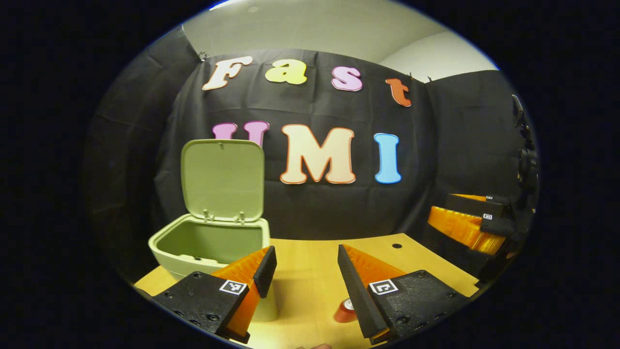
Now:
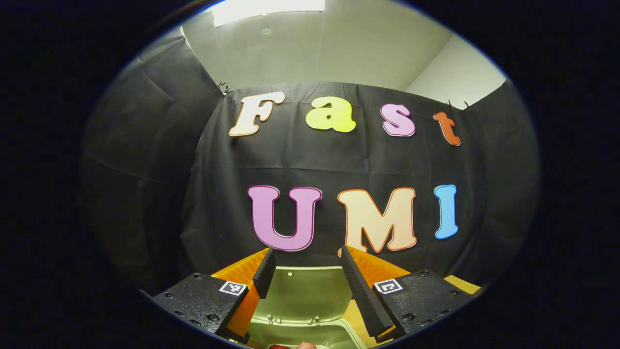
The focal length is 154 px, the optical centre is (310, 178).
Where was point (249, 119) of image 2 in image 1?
[220, 77]
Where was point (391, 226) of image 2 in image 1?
[328, 158]
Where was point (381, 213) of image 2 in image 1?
[320, 145]
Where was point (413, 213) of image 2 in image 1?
[351, 150]
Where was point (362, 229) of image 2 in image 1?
[302, 157]
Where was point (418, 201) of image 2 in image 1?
[356, 142]
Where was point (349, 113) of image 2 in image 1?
[303, 71]
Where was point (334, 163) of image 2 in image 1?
[282, 106]
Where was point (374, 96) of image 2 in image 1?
[330, 60]
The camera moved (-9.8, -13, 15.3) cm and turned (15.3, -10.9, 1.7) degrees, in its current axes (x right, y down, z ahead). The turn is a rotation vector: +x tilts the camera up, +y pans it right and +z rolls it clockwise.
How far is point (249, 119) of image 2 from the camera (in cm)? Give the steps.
Same point in image 1: (220, 77)
Lens distortion: too large to triangulate
Depth by eye ≈ 67.6 cm
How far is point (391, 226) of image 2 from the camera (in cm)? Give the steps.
Same point in image 1: (328, 158)
Lens distortion: too large to triangulate
Depth by eye ≈ 50.8 cm
